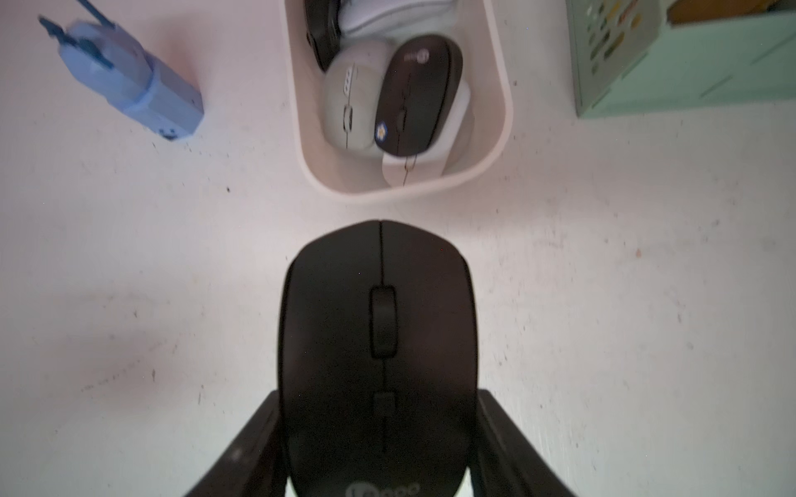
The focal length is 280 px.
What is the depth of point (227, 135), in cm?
30.1
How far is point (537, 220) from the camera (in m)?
0.255
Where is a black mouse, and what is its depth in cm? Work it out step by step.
Position in the image: (427, 64)
Edge pixels: (382, 84), (450, 106)
Size in the image = sqrt((450 - 382)^2 + (106 - 84)^2) = 71 px
Actual size: about 6.0 cm
Depth = focal length * actual size / size in the image = 280 * 6.0 / 71 = 23.7 cm
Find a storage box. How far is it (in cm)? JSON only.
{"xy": [645, 64], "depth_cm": 19.2}
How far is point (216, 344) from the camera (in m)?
0.280
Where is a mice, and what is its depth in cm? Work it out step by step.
Position in the image: (379, 342)
Edge pixels: (278, 358), (476, 358)
Size in the image = 476 - 278 = 198 px
Actual size: about 5.3 cm
Depth = focal length * actual size / size in the image = 280 * 5.3 / 198 = 7.5 cm
